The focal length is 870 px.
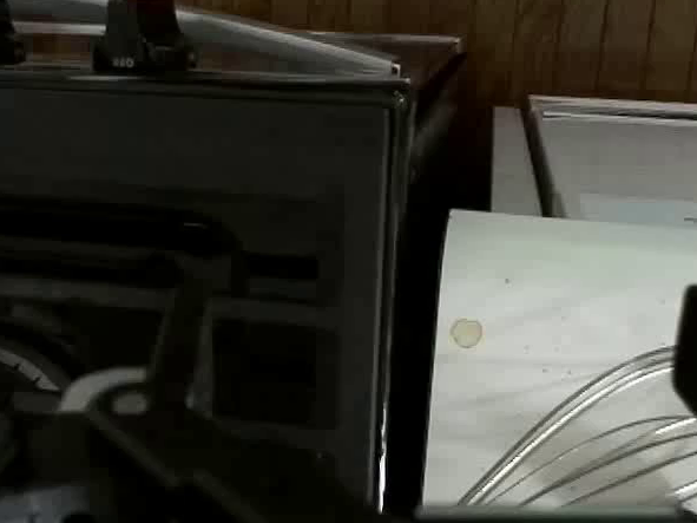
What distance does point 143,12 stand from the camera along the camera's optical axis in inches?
15.07

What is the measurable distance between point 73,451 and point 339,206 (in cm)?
20.7

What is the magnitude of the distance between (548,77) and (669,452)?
86.9 cm

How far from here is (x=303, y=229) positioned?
1.131 feet

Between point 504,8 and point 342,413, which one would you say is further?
point 504,8

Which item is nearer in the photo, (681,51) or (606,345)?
(606,345)

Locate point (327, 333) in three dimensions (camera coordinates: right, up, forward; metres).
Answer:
(-0.009, -0.027, 0.330)

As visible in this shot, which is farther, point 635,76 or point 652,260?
point 635,76

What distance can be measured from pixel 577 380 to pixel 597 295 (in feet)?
0.116

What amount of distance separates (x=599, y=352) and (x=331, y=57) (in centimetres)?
20.5

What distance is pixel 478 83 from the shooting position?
116.1cm

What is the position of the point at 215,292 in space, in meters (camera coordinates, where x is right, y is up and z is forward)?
(-0.055, -0.012, 0.353)

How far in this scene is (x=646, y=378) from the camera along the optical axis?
0.342 metres

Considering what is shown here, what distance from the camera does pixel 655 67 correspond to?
1131 millimetres

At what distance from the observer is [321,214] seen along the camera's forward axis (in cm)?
31.6

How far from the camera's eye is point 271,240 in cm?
35.1

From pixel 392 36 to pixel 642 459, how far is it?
848 mm

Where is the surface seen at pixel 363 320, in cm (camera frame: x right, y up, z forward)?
(0.5, -2.2, 32.2)

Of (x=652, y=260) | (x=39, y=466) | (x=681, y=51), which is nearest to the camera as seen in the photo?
(x=39, y=466)

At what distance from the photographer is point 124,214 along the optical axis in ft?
1.183

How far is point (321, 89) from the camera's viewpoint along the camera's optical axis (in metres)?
0.311

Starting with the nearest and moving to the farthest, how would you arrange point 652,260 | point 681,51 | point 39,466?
point 39,466, point 652,260, point 681,51

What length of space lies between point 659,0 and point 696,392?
1.059 m
